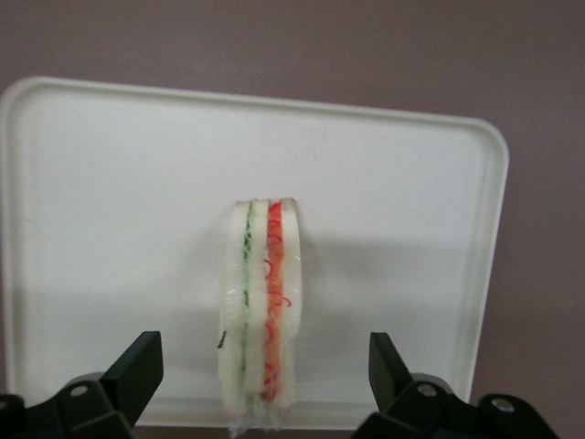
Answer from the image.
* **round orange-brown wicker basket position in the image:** not in view
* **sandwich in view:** 1
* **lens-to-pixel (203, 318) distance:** 11.4 inches
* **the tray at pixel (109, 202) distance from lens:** 10.7 inches
